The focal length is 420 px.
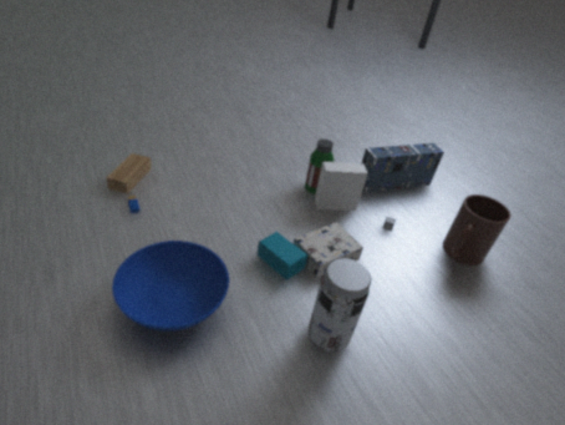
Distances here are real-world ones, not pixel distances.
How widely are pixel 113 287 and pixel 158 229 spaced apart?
0.560 feet

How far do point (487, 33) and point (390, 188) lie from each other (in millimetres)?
1572

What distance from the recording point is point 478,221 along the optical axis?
2.209 feet

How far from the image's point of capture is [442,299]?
0.656 metres

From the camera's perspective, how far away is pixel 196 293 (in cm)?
59.7

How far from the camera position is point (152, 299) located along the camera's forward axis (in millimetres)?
579

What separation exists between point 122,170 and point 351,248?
443mm

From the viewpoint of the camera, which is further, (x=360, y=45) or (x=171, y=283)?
(x=360, y=45)

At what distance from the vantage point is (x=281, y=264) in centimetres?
63.6

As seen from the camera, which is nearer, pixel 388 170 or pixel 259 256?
pixel 259 256

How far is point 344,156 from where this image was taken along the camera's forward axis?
96.1 cm

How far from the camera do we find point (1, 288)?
0.565m

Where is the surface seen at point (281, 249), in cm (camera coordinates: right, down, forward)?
(-0.1, 5.9, 64.9)

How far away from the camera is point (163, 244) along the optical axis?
616 millimetres

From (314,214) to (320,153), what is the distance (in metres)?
0.115

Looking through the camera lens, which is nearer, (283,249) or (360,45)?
(283,249)

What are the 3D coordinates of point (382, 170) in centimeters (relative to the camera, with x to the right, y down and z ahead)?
(19.7, -8.3, 83.2)
